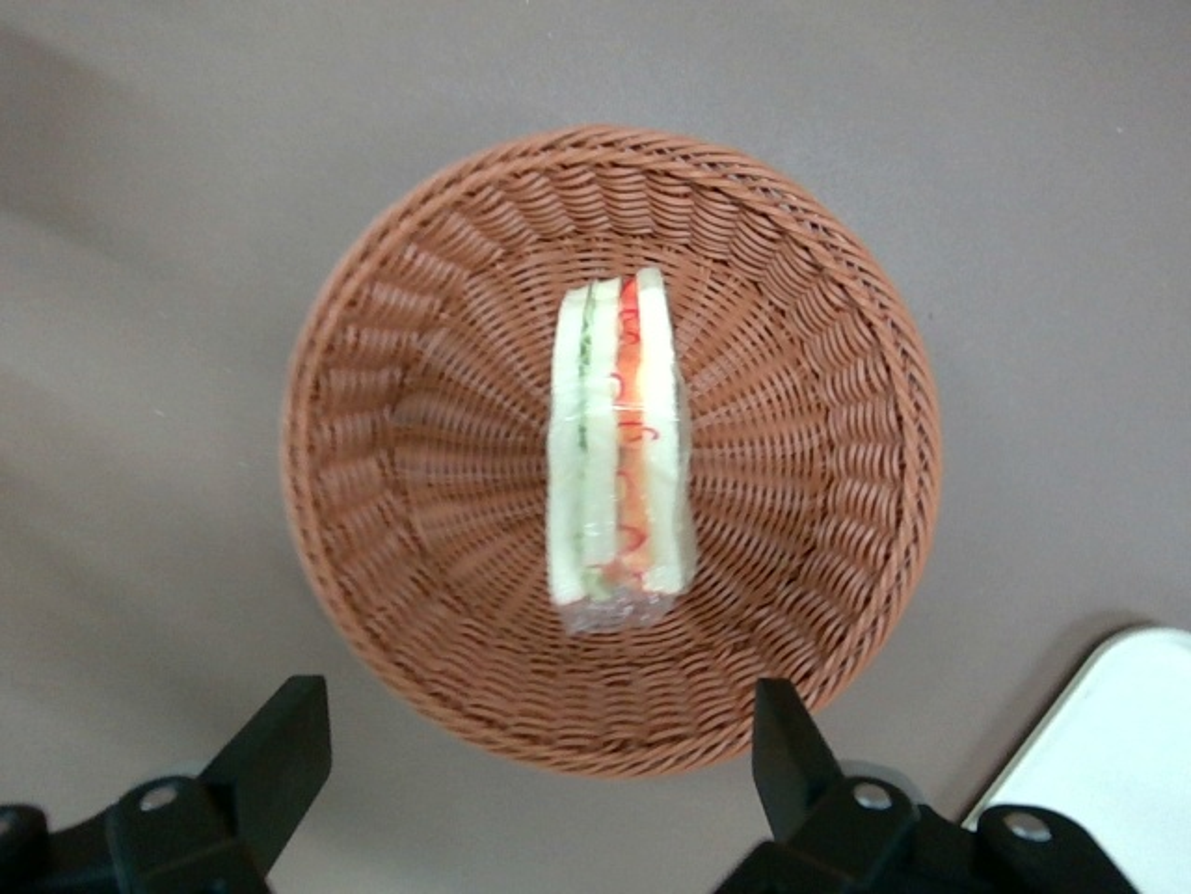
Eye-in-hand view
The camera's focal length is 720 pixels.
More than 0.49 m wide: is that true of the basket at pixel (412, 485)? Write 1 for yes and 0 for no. 0
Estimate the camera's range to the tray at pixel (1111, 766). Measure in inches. 14.8 in
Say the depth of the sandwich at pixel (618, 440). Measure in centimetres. 27.4 cm
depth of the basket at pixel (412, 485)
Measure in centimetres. 37.1 cm
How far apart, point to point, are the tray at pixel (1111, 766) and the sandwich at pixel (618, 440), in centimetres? 32.7 cm
